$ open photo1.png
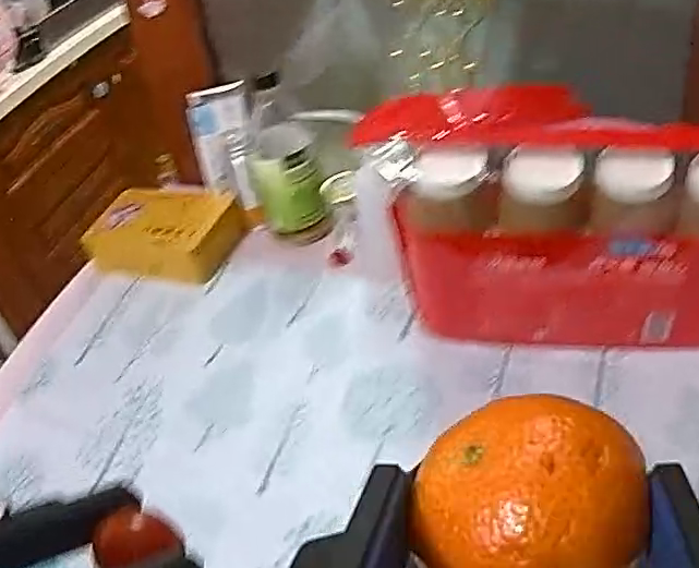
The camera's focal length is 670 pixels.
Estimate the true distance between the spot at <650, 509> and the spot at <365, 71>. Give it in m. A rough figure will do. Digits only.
0.67
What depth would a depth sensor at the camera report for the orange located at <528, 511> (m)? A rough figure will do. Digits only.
0.10
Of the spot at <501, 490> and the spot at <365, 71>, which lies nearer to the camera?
spot at <501, 490>
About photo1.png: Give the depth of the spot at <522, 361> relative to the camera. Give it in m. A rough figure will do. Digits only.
0.56
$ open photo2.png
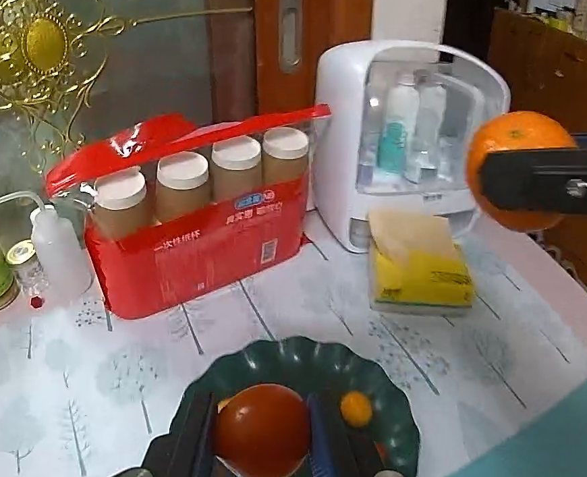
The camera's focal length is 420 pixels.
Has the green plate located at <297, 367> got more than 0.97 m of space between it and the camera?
No.
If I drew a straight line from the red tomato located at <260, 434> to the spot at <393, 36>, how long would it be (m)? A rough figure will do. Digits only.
0.68
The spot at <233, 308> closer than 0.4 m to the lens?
No.
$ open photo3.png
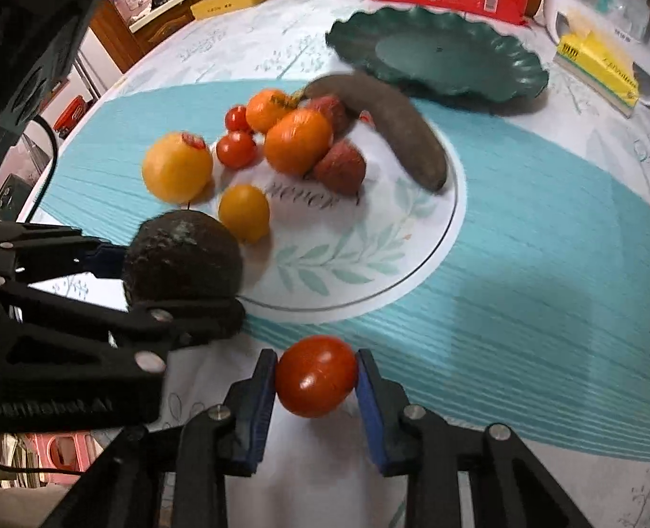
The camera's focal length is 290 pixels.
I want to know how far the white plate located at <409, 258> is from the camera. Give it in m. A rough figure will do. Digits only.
0.16
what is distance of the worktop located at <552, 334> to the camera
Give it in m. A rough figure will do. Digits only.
0.13
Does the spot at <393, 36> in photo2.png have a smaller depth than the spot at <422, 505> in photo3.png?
No.
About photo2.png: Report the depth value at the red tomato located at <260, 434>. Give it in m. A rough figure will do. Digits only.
0.10
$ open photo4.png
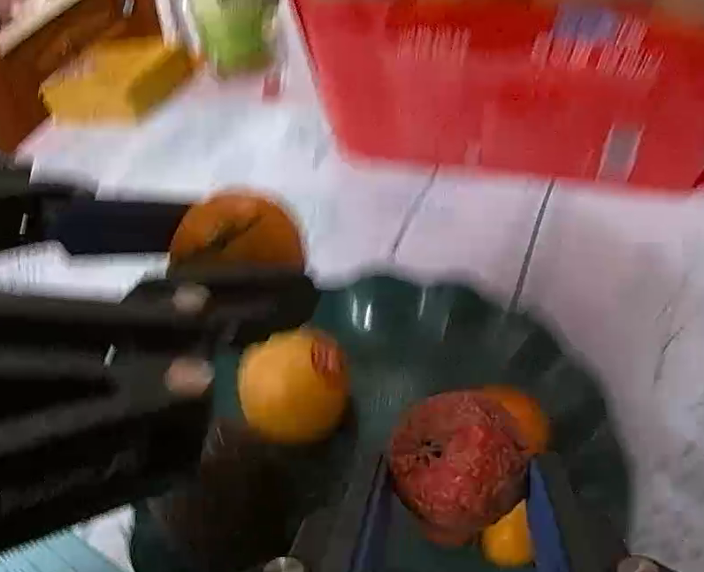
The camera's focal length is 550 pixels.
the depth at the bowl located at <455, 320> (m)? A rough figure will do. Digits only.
0.28
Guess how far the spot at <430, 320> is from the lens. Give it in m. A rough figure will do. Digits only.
0.29
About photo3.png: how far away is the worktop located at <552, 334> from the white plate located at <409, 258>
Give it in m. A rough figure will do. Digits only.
0.10
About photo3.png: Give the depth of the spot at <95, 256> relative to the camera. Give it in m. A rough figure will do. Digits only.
0.11
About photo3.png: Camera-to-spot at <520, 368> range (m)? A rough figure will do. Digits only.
0.12
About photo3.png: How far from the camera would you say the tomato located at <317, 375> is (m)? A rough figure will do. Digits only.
0.10
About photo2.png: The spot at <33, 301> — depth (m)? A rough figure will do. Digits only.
0.50
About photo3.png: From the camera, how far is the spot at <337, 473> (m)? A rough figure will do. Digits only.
0.12
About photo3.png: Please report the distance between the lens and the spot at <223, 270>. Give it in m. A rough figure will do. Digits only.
0.13
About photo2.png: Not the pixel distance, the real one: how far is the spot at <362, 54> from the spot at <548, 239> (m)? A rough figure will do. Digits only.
1.94
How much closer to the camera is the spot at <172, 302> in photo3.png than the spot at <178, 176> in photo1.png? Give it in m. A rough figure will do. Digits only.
0.81
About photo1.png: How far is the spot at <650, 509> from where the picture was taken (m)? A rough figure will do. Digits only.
0.10
